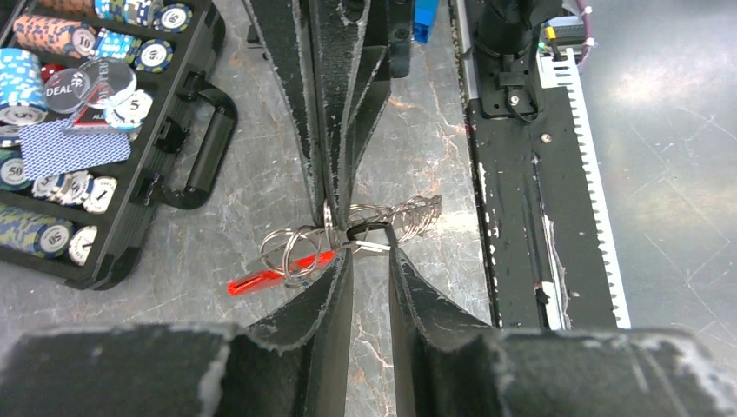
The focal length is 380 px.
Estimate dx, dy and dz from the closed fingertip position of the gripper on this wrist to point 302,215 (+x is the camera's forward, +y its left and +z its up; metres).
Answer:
(0.258, 0.075, 0.012)

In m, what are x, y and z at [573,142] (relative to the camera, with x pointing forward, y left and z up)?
(0.412, -0.219, 0.075)

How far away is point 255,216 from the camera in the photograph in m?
0.409

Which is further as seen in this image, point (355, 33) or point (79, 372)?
point (355, 33)

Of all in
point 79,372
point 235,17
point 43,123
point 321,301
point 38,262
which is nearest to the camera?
point 79,372

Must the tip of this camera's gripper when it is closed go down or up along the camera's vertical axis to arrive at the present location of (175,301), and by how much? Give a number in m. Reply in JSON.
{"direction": "down", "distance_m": 0.078}

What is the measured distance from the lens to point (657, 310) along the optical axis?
0.369 metres

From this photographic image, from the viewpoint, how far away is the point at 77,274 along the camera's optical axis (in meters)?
0.343

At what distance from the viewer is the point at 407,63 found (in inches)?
7.11

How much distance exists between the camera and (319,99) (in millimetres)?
132

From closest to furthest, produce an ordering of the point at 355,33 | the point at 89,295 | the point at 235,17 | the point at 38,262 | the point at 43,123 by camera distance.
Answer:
the point at 355,33 → the point at 38,262 → the point at 43,123 → the point at 89,295 → the point at 235,17

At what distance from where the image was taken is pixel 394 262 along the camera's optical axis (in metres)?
0.129

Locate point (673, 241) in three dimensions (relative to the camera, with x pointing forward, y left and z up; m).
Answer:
(0.384, -0.309, -0.032)

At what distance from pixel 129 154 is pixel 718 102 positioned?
637 mm

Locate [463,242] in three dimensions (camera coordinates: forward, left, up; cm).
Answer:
(39.4, -9.3, -3.5)

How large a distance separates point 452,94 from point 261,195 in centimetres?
24.6

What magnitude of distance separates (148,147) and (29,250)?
0.457 feet

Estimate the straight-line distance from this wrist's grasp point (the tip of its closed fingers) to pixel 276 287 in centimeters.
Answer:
26.9

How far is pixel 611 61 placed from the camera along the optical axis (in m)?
0.435

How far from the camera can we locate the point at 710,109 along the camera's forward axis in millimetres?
415

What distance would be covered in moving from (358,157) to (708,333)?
411 mm

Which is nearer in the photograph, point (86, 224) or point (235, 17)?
point (86, 224)

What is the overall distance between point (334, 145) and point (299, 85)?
0.024m

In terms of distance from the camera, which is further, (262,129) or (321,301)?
(262,129)

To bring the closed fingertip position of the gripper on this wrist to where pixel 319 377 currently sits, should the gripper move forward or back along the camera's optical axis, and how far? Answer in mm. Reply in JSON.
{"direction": "back", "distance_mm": 87}

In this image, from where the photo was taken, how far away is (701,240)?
383 mm

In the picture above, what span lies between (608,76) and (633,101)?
0.127ft
